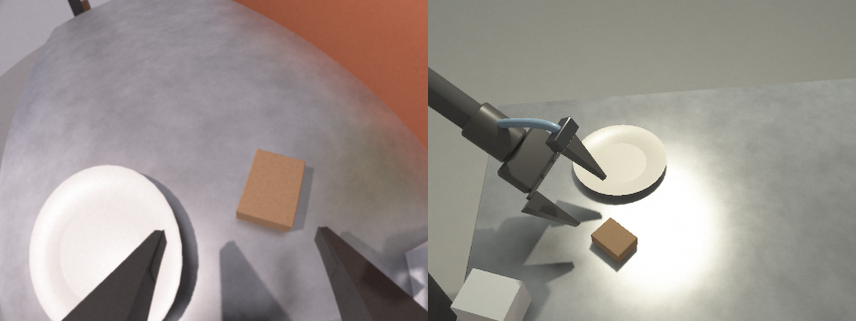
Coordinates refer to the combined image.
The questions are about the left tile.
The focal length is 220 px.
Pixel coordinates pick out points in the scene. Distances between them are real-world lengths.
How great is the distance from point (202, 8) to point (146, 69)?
0.957 ft

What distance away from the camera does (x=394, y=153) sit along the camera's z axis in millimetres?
201

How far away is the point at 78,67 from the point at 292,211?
484mm

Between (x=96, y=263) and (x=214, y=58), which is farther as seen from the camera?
(x=214, y=58)

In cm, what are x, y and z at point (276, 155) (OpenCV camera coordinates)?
(5.8, -0.5, 19.2)

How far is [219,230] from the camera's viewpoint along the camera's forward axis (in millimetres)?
183

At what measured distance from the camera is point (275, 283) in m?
0.154

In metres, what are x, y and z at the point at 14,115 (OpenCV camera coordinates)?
(-0.447, -0.098, 0.330)

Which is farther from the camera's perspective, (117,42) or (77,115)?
(117,42)

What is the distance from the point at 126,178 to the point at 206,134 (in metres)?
0.099

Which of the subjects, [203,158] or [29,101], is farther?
[29,101]

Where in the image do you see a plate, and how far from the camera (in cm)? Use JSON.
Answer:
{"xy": [100, 239], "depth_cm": 18.2}

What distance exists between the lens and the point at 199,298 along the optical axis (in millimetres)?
153

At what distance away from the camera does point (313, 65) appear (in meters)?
0.295

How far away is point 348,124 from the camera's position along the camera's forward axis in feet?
0.754

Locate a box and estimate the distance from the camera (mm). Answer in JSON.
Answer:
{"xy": [271, 191], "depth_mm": 175}

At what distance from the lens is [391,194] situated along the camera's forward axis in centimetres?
17.7

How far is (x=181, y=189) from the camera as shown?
0.682ft

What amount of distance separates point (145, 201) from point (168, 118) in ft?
0.372
